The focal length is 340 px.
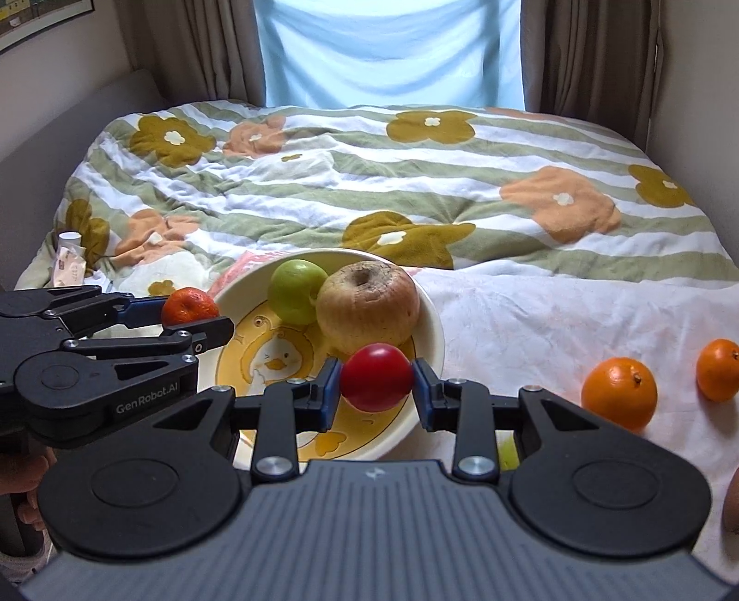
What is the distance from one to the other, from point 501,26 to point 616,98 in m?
0.54

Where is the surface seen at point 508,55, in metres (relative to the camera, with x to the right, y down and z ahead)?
(0.557, -0.940, 1.108)

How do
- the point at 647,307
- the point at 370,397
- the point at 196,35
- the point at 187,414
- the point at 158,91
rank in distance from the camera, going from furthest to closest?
the point at 158,91
the point at 196,35
the point at 647,307
the point at 370,397
the point at 187,414

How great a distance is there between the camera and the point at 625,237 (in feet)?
1.90

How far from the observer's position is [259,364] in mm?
262

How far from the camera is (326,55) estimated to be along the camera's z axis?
1221 millimetres

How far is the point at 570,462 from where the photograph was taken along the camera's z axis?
52 mm

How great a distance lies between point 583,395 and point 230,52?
1576 millimetres

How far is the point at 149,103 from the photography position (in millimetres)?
1125

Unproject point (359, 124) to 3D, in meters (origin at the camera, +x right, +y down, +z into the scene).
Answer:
(-0.042, -0.485, 0.970)

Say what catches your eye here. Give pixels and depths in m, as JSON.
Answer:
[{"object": "green apple", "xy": [296, 296], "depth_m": 0.258}, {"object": "wrinkled yellow-brown apple", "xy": [370, 308], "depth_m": 0.216}, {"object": "small red fruit", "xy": [377, 377], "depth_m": 0.127}, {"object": "cream bowl", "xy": [432, 324], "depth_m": 0.238}, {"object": "white cloth", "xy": [554, 324], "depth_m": 0.261}, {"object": "tangerine", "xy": [188, 305], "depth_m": 0.186}]

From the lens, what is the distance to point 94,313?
0.15m

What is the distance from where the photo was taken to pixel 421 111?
3.308ft

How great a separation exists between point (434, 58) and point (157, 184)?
1137mm

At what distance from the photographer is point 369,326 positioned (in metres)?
0.22

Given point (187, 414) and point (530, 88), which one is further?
point (530, 88)

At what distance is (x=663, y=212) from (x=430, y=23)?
1.09m

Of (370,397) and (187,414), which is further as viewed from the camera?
(370,397)
